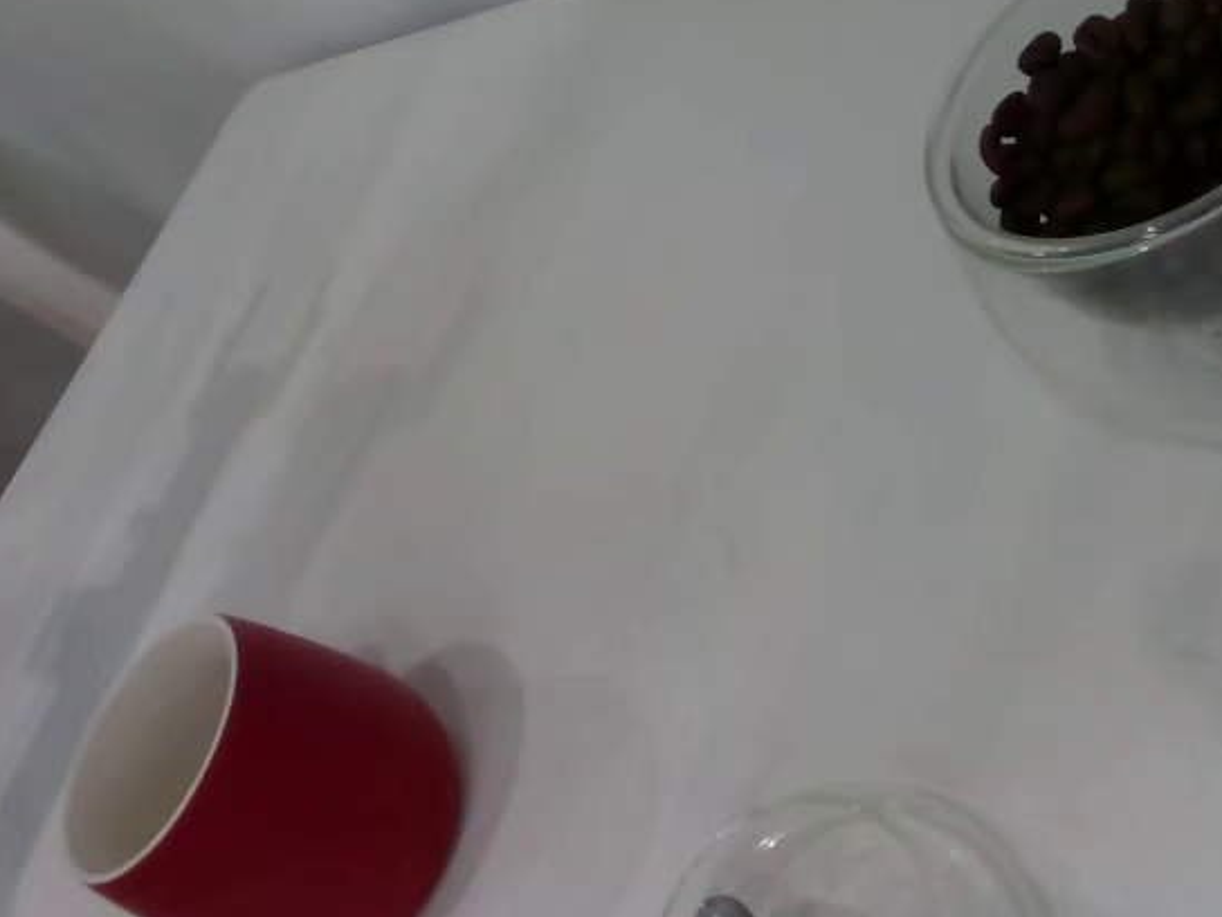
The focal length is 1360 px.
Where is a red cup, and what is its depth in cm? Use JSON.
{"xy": [261, 776], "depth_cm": 35.1}
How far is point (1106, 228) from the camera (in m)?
0.27
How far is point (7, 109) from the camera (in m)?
1.25
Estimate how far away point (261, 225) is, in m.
0.78
